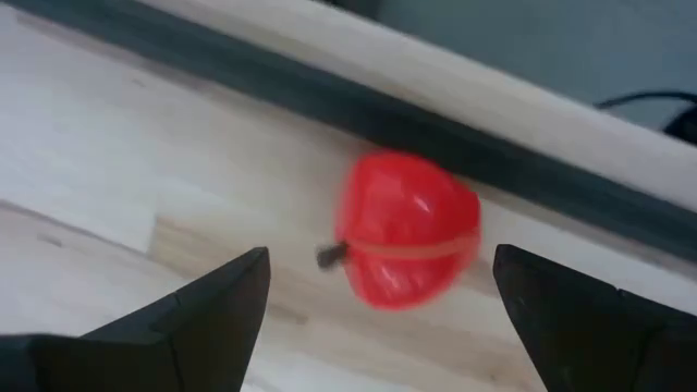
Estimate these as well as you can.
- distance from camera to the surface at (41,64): 0.160 metres
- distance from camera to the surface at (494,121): 0.145 metres
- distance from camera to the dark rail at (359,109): 0.146 metres
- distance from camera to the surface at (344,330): 0.176 metres
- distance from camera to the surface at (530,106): 0.142 metres
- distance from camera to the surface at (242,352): 0.086 metres
